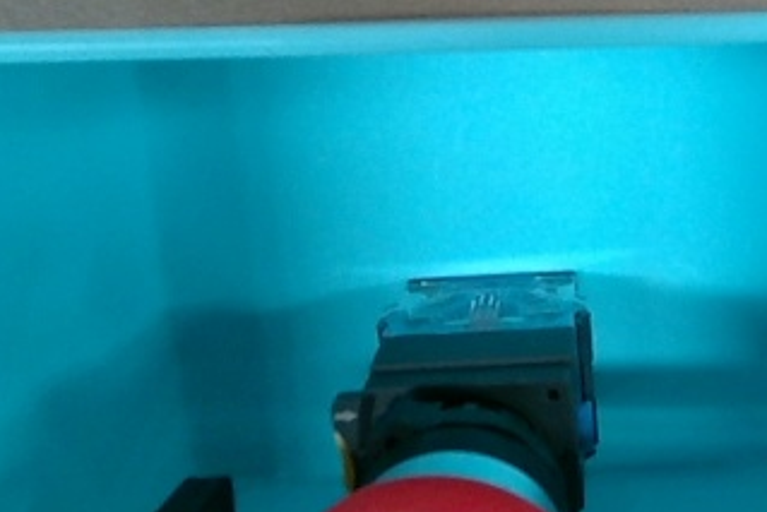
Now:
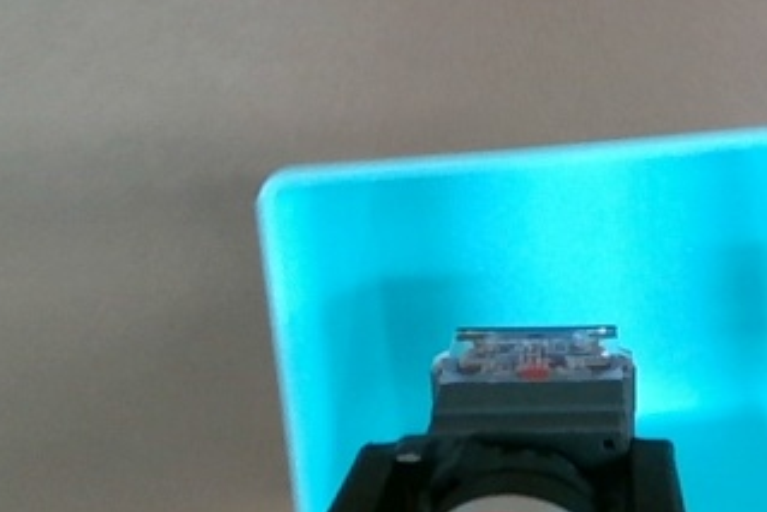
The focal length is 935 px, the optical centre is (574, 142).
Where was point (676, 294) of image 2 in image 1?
[668, 279]
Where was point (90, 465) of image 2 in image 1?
out of view
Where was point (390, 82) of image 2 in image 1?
out of view
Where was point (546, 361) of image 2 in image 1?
moved
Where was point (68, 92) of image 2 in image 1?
out of view
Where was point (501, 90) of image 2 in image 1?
out of view
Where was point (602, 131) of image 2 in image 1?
out of view
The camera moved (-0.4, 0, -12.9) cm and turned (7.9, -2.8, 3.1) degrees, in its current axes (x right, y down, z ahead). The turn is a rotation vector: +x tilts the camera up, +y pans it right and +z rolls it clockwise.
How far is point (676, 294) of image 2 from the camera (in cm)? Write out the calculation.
Same point in image 1: (668, 279)
Lens distortion: small
With the camera's turn undone = (668, 279) rotated by (-7.9, 2.8, -3.1) degrees = (729, 409)
Shift in y = 409 - 294 = 115 px
Pixels from centre = 409 - 142 = 267 px
Depth = (focal length * move down - pixels from centre * move ahead) / shift = (935 * 0 - 267 * (-12.9)) / 115 = (0 - (-3444.3)) / 115 = 3444.3 / 115 = 30.0 cm
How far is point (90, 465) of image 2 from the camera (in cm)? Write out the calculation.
Same point in image 1: out of view, so can't triangulate
Depth by eye: about 31.8 cm
